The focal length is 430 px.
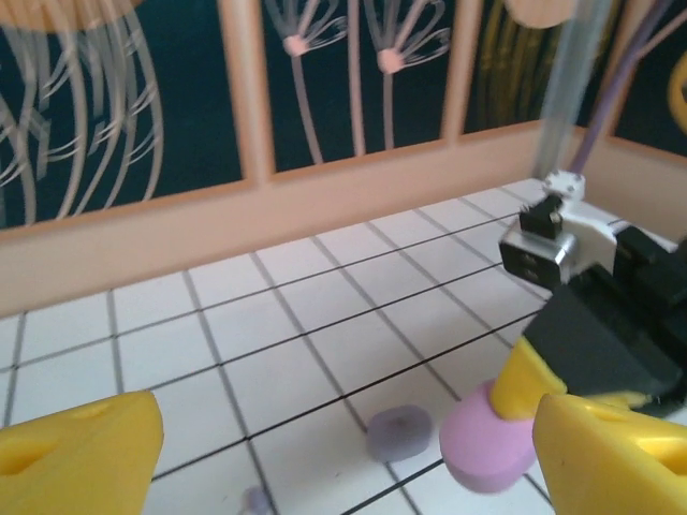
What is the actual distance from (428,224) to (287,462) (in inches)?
18.05

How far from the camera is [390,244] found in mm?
660

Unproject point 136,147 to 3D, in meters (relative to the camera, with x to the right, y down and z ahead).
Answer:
(-0.246, -0.135, 0.508)

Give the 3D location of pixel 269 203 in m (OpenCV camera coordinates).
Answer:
(-0.106, -0.084, 0.630)

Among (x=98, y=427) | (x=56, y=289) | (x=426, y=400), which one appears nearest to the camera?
(x=98, y=427)

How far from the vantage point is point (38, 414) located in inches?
16.14

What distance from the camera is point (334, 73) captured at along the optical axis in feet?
1.903

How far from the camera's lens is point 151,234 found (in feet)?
1.865

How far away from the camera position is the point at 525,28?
2.298ft

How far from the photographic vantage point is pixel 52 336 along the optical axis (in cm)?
49.9

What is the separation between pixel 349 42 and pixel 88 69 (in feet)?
1.044

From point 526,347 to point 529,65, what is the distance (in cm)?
71.1

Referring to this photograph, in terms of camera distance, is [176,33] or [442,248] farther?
[442,248]

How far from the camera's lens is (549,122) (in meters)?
0.829

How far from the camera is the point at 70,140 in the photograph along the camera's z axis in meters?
0.471

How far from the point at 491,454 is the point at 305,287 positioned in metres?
0.396

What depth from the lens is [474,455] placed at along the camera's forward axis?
0.664ft

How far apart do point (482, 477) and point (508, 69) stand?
28.24 inches

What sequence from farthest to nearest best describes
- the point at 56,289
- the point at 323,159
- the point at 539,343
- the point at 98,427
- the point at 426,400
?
1. the point at 323,159
2. the point at 56,289
3. the point at 426,400
4. the point at 539,343
5. the point at 98,427

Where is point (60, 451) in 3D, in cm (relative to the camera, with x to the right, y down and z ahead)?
(-4.4, 3.0, 6.6)

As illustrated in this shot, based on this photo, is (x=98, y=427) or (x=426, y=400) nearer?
(x=98, y=427)

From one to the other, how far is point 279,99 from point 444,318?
356 mm

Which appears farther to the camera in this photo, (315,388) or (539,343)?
(315,388)
